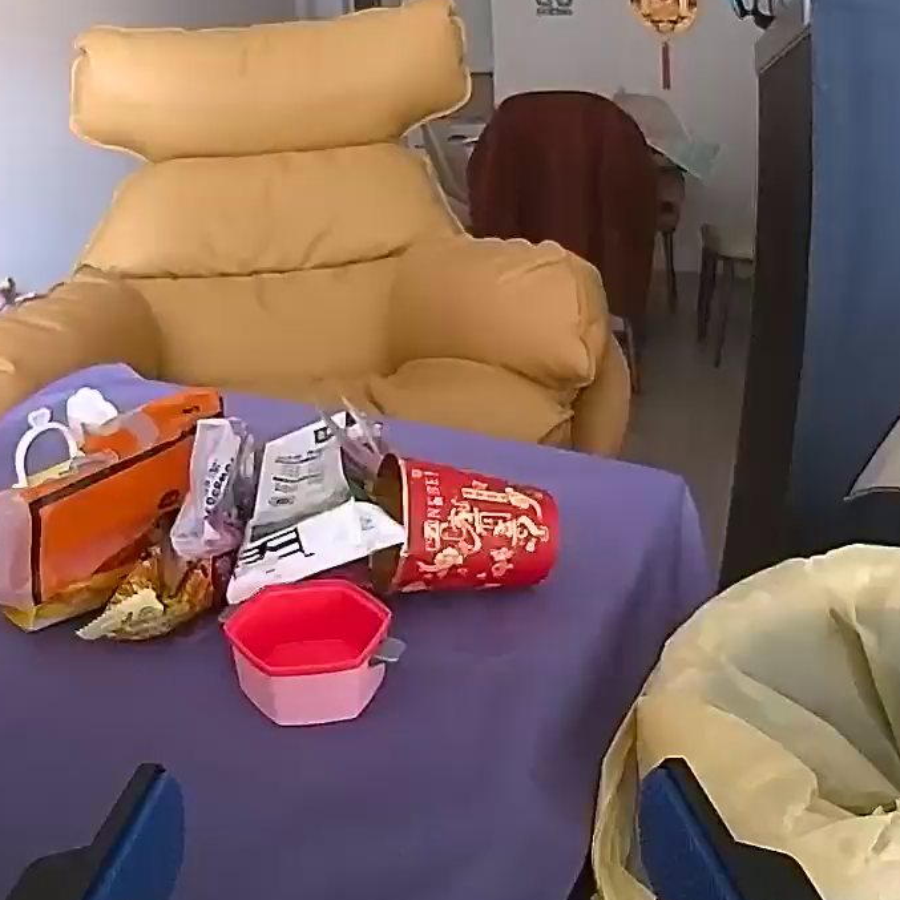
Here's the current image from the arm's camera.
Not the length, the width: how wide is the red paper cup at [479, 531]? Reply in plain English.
The real-world width of the red paper cup at [479, 531] is close to 5.6 cm.

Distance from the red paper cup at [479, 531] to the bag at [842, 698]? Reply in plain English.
The distance separating the bag at [842, 698] and the red paper cup at [479, 531] is roughly 20.1 cm.

